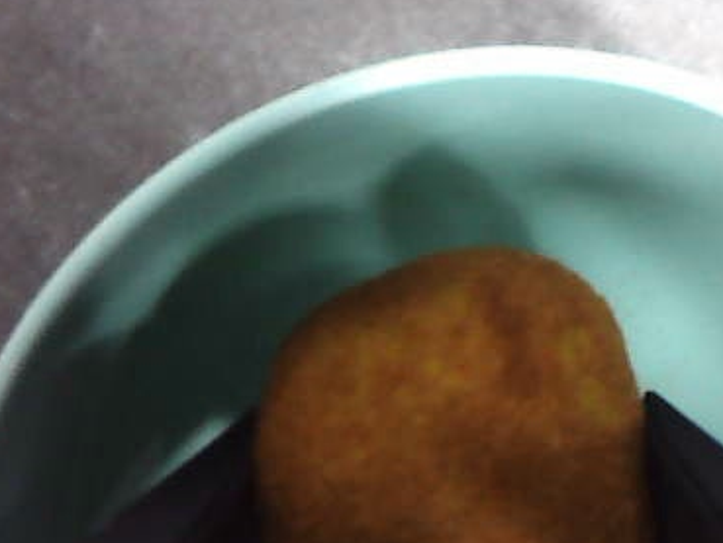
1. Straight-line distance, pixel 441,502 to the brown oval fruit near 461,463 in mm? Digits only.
4
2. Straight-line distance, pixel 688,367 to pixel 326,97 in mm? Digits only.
79
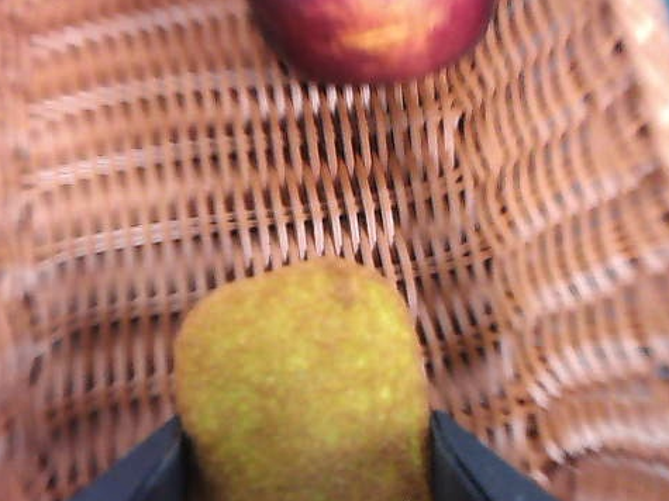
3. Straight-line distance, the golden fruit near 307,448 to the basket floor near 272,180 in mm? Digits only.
106
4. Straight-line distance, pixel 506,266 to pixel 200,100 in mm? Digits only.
105
